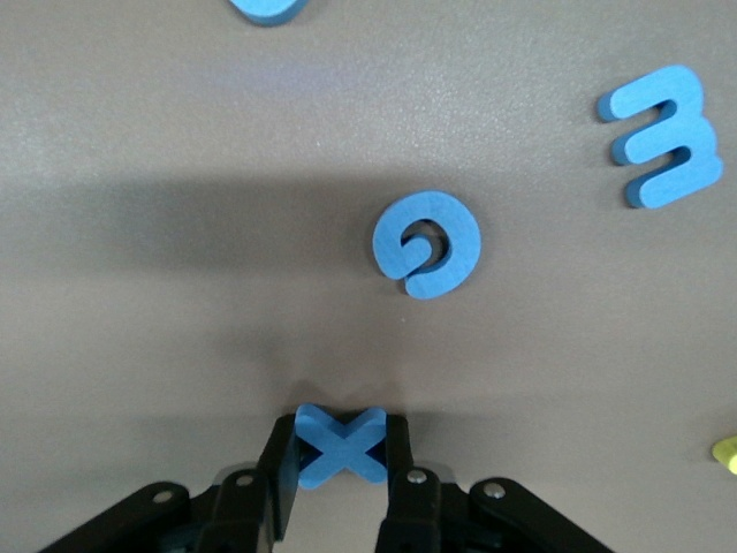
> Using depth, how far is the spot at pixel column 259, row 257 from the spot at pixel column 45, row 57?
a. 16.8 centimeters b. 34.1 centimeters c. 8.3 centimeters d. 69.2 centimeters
c.
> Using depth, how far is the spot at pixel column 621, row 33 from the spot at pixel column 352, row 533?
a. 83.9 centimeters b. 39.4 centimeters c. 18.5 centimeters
c.
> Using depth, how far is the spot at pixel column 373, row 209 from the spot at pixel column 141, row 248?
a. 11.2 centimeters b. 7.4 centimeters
b.
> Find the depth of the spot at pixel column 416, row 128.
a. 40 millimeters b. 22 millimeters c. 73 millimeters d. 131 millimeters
d.
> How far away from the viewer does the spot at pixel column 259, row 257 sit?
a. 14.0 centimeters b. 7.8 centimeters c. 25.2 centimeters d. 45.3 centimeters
a.
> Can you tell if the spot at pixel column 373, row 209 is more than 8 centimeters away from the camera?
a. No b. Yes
b.
